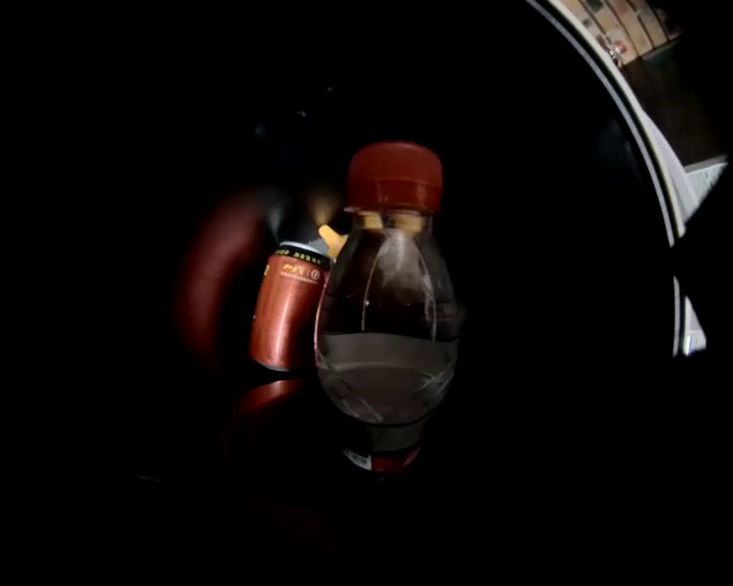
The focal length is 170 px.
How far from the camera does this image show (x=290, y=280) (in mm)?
138

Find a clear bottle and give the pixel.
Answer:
(387, 331)

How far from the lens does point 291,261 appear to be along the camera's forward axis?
0.139m

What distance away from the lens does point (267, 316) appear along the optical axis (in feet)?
0.438

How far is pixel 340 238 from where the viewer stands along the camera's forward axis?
0.178 metres

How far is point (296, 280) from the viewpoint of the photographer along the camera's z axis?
0.140 m

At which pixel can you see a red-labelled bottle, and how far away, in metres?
[288,309], 0.137 metres

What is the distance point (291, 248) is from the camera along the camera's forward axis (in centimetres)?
14.4

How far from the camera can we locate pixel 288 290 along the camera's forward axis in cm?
13.7

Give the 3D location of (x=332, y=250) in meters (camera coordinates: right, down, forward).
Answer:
(-0.047, -0.039, 0.175)

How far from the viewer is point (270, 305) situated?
134mm
